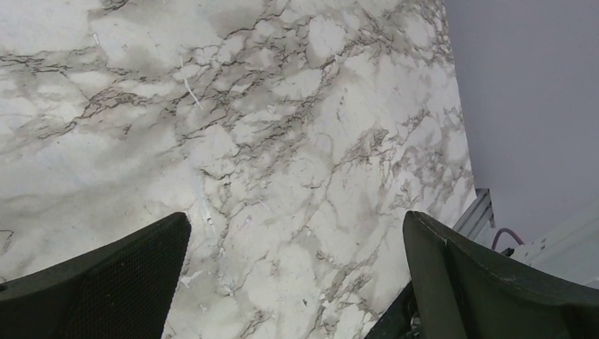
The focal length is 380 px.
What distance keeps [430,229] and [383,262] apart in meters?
0.367

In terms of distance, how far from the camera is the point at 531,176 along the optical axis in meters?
0.708

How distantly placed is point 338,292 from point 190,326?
0.176 metres

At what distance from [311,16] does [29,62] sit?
260mm

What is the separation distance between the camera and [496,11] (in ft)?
2.160

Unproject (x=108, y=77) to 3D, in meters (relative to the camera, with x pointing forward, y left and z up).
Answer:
(0.237, 0.119, 0.057)

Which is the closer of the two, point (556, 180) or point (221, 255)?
point (221, 255)

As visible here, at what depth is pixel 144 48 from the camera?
0.256m

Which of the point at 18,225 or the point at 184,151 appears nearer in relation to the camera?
the point at 18,225

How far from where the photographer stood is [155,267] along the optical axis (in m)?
0.120

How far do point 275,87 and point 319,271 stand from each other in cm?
18.4

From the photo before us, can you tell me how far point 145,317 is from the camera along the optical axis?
0.369ft

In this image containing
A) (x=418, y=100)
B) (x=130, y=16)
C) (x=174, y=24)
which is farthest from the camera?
(x=418, y=100)

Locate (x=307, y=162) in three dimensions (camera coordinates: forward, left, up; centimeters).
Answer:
(37.1, -0.8, 0.6)

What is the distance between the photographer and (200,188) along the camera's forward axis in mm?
282

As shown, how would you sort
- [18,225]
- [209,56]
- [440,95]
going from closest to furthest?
[18,225], [209,56], [440,95]

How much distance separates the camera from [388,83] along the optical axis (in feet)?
1.649

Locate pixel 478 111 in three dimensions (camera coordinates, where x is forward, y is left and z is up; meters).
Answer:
(0.729, -0.354, 0.114)

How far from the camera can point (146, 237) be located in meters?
0.114

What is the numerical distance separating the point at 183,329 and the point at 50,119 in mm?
160

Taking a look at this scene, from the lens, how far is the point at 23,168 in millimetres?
203

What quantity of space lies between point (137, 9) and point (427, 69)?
0.471 meters

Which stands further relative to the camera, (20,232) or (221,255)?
(221,255)
